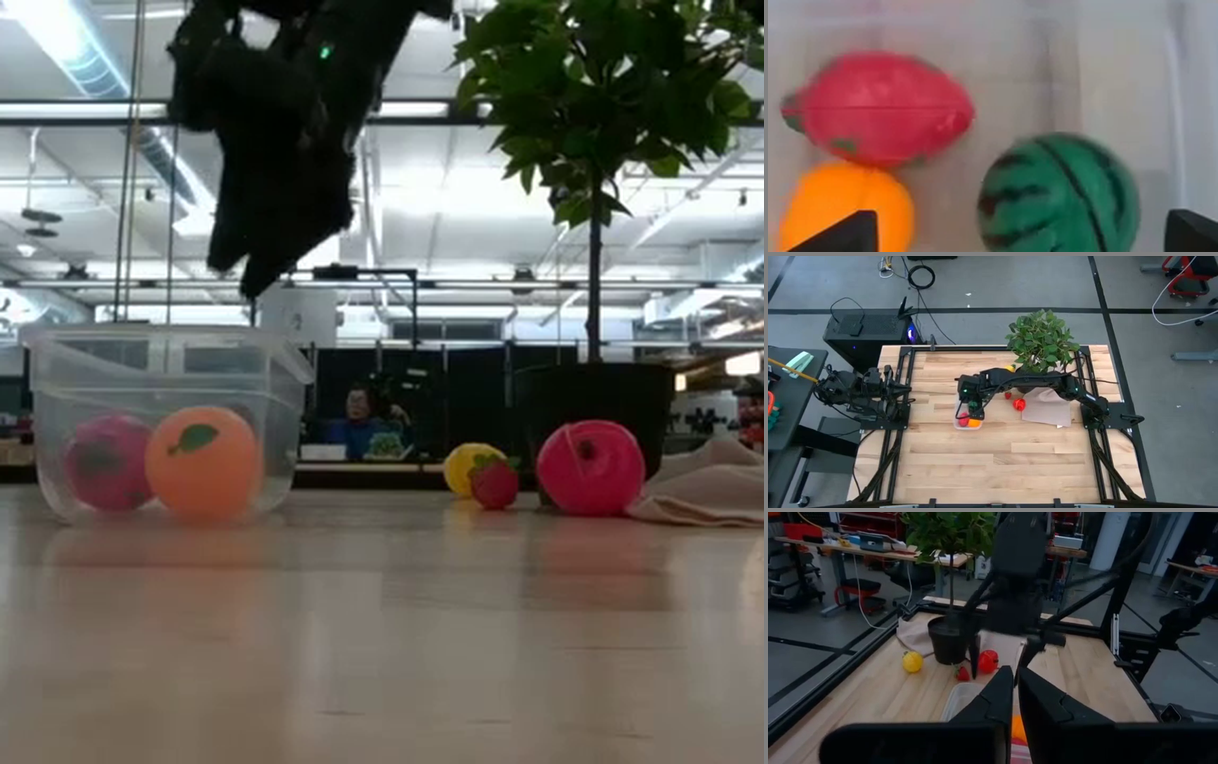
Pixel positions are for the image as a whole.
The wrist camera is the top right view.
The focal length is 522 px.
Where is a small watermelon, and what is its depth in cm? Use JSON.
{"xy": [1058, 209], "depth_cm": 17.8}
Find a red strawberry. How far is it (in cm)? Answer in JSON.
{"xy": [879, 105], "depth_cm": 19.1}
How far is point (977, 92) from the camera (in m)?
0.245
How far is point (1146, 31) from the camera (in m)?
0.249
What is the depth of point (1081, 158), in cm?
18.7
